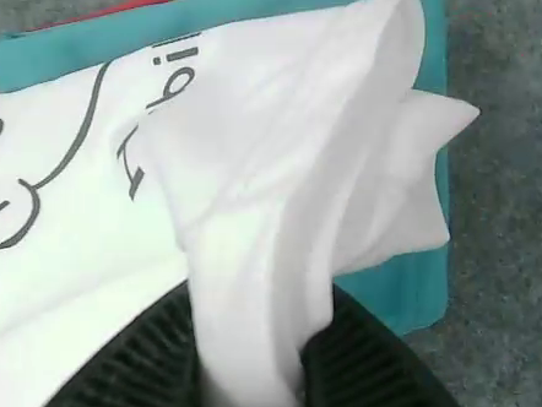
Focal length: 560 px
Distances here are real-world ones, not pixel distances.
| est. distance pixel 429,273 to pixel 286,314 | 12.1cm |
| pixel 353,311 depth value | 11.3cm |
| depth reading for pixel 147,17 | 20.9cm |
| nearer item, pixel 429,273 vs pixel 298,351 | pixel 298,351 |
| pixel 286,314-to-pixel 44,16 depth gap | 14.0cm |
